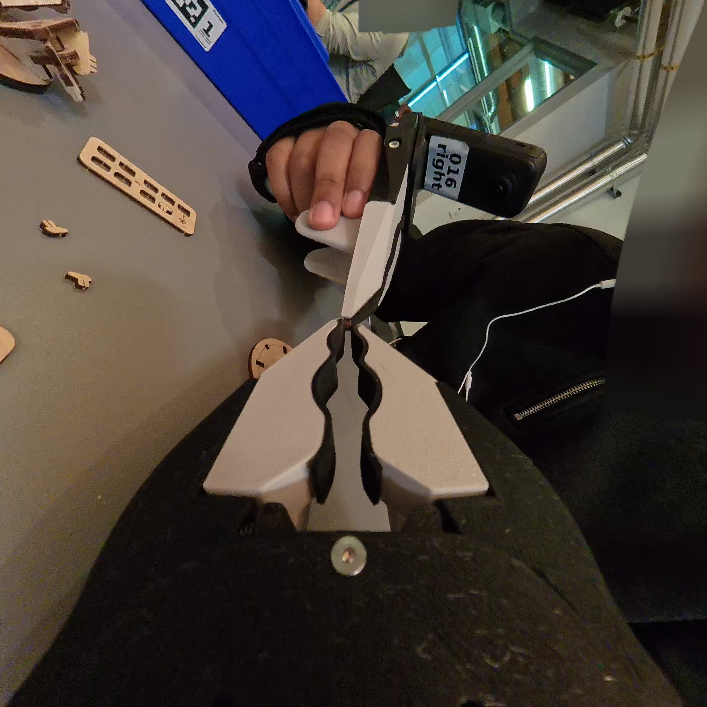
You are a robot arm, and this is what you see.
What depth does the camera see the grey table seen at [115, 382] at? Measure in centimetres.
11
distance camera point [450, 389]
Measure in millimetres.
93
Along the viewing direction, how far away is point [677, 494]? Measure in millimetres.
222
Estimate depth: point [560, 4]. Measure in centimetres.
272
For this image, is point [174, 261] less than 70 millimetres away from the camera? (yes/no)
no
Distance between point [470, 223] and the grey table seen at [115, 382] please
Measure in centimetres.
43
